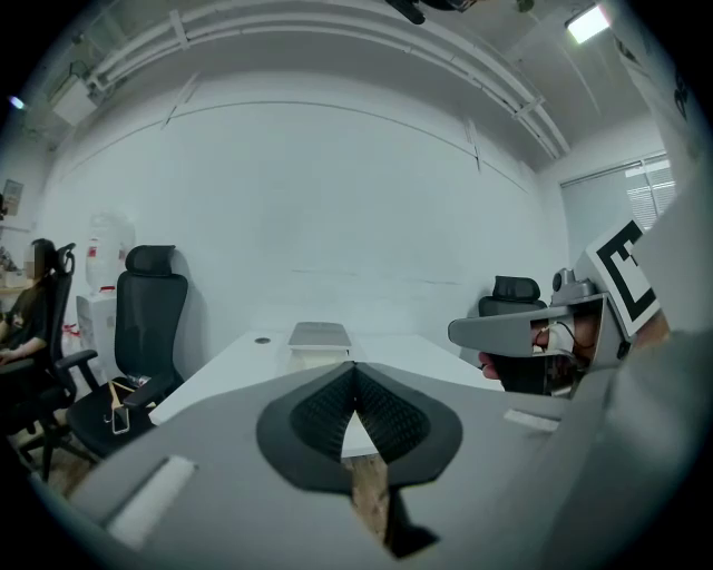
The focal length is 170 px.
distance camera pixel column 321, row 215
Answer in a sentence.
It's 799 mm away.
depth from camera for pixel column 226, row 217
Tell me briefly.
Depth: 693 mm.
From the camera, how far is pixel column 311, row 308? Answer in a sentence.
Its depth is about 801 mm.
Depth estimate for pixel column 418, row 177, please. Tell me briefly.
Depth: 914 mm.
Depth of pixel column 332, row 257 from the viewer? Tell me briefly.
817 mm or so.
